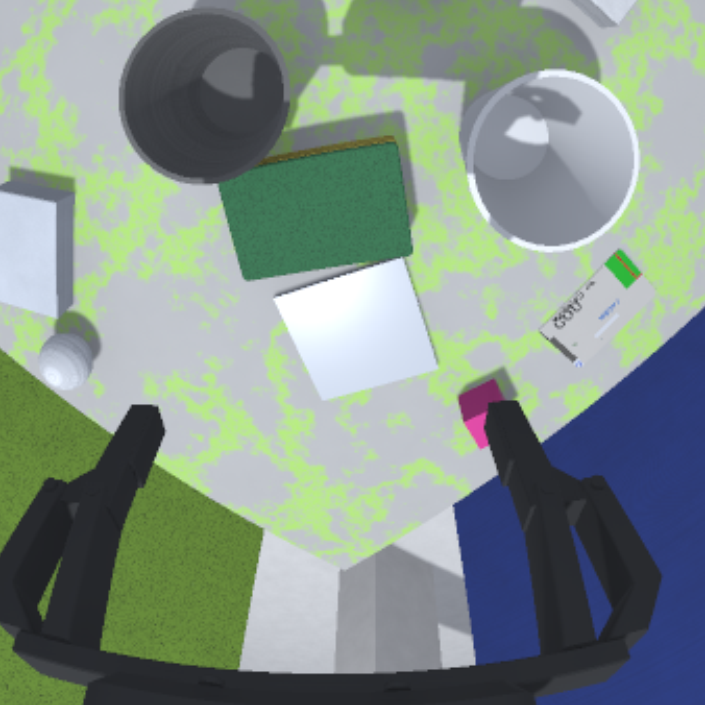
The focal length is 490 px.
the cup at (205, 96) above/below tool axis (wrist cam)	Up 91 mm
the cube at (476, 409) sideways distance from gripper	Right 101 mm
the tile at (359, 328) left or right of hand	Right
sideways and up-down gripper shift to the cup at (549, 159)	Right 132 mm and up 55 mm
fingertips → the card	263 mm
